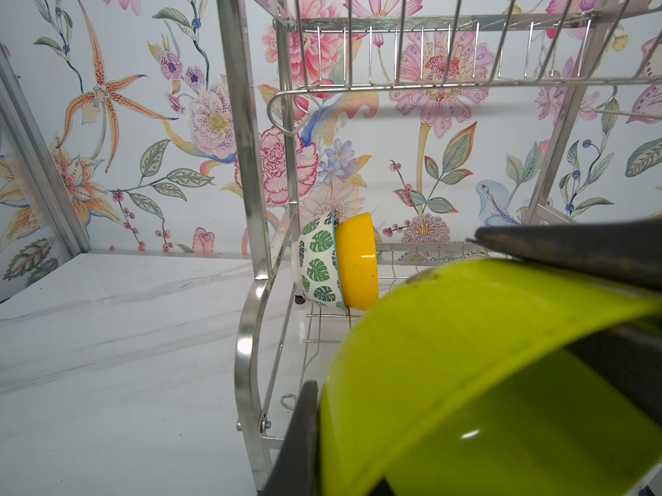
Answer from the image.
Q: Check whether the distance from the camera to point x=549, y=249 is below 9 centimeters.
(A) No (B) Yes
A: (B) Yes
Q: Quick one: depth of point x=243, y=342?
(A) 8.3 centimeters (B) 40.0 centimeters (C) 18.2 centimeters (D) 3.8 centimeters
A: (C) 18.2 centimeters
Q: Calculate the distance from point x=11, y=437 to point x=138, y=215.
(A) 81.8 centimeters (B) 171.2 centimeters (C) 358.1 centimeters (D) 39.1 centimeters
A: (D) 39.1 centimeters
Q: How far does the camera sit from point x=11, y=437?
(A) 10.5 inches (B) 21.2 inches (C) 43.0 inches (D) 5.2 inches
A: (A) 10.5 inches
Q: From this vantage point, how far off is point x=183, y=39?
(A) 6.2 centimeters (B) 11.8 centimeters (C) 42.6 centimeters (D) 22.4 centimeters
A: (C) 42.6 centimeters
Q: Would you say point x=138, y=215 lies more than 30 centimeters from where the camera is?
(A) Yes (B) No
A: (A) Yes
